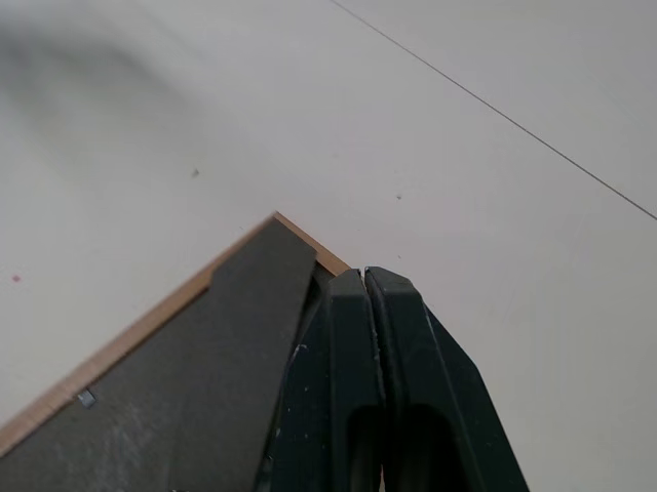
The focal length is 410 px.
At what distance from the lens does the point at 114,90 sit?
29.3 centimetres

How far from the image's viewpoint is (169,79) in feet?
0.993

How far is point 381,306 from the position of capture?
0.242ft

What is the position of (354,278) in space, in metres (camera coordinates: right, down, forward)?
(0.007, 0.007, 0.086)

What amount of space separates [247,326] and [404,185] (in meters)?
0.152

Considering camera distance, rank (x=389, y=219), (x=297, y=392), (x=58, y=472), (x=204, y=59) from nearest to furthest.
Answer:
(x=297, y=392) < (x=58, y=472) < (x=389, y=219) < (x=204, y=59)

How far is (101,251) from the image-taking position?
0.215 metres

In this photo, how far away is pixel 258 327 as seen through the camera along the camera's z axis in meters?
0.151

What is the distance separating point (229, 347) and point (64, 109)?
0.241 meters

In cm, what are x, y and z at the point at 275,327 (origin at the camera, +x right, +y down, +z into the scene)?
(-1.8, 3.0, 15.0)

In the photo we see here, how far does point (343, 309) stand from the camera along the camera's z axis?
0.238 feet

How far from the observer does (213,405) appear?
132 millimetres

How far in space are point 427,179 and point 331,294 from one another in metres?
0.206

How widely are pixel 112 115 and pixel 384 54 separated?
0.225m

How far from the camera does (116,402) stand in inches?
5.46

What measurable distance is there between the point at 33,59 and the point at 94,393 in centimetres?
29.2

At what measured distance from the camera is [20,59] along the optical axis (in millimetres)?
304

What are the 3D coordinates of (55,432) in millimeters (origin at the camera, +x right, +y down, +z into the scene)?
(-91, 63, 134)

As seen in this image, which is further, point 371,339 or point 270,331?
point 270,331

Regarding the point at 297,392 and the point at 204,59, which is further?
the point at 204,59

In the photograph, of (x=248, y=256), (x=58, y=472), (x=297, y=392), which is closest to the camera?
(x=297, y=392)

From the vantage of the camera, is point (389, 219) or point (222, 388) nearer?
point (222, 388)

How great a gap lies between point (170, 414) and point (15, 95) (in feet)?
0.917
